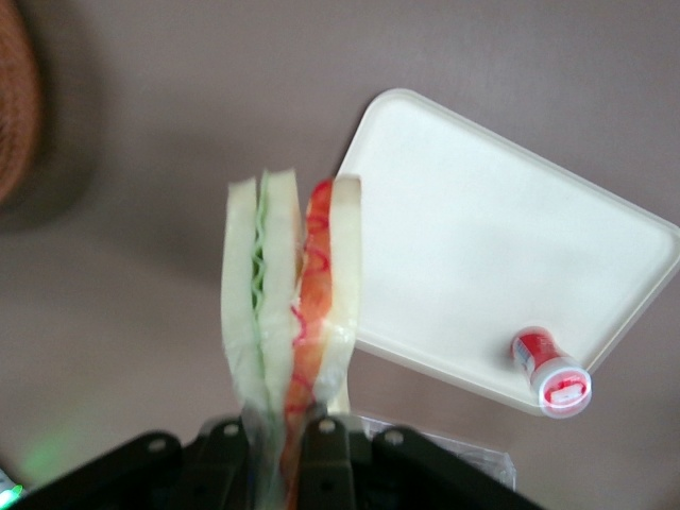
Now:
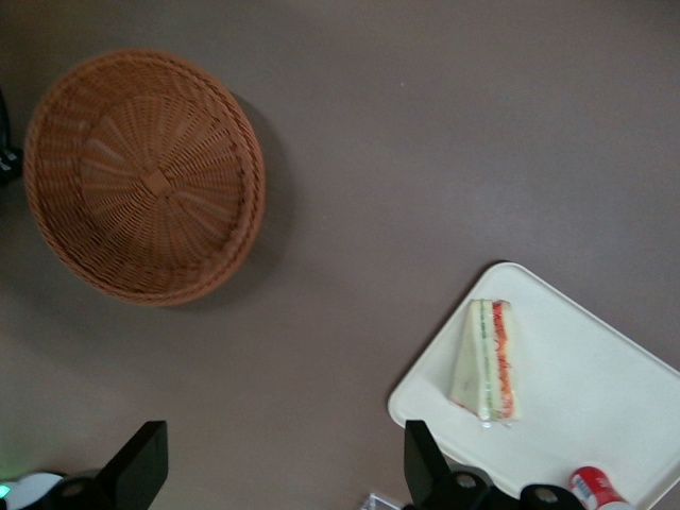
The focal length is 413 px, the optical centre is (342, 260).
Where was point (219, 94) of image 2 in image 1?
out of view
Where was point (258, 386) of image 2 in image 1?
[134, 307]
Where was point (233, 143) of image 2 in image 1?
out of view
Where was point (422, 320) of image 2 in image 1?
[304, 190]
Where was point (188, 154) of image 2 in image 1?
out of view
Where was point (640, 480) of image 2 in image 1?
[586, 330]
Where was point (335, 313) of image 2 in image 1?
[196, 202]
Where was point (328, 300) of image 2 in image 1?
[183, 186]
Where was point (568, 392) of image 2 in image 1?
[497, 247]
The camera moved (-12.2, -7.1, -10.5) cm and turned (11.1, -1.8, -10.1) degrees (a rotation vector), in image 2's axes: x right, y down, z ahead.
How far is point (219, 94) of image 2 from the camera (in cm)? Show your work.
In image 1: out of view, so can't triangulate
Depth by eye ≈ 45.0 cm
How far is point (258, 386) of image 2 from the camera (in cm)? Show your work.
In image 1: (134, 307)
Lens distortion: small
Corrected for the turn = (134, 307) rotated by (-11.1, 1.8, 10.1) degrees = (131, 352)
Shift in x = 131 - 258 = -127 px
Pixels from centre = 131 - 342 = -211 px
Depth = (focal length · move right - pixels from centre · move ahead) / shift = (413 · (-12.2) - (-211) · (-10.5)) / (-127) = (-5038.6 - 2215.5) / (-127) = -7254.1 / (-127) = 57.1 cm
